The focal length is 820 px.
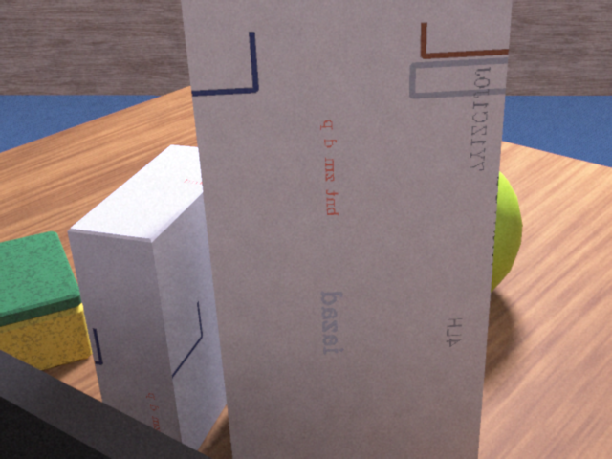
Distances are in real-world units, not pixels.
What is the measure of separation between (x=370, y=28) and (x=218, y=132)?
42 millimetres

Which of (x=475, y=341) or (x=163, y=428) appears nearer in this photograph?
(x=475, y=341)

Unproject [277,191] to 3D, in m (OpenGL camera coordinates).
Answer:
(-0.007, 0.009, -0.196)

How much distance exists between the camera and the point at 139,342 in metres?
0.251

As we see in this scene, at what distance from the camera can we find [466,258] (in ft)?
0.677

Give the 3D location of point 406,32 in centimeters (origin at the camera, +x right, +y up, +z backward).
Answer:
(2.2, 4.3, -17.9)

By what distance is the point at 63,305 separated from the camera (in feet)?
1.023

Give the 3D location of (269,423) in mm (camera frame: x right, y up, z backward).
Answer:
(-10, -54, -229)

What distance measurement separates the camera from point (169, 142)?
0.532 metres

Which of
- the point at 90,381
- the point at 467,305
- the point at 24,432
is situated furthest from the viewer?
the point at 90,381

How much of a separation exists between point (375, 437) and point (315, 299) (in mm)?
50

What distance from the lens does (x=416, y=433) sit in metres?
0.233

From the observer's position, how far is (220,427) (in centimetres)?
28.9

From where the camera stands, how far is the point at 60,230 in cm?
42.7

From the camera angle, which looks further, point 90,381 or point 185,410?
point 90,381

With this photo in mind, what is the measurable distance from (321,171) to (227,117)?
0.026m

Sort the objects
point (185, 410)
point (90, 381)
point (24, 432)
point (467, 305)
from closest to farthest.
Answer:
point (24, 432) → point (467, 305) → point (185, 410) → point (90, 381)

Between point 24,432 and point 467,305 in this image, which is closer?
point 24,432

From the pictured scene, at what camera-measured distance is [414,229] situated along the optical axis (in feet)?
0.662

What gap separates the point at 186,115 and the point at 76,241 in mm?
346

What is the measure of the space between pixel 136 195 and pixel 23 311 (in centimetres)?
8.3

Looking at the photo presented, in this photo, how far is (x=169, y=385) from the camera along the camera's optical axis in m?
0.255

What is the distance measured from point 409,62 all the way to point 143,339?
122mm
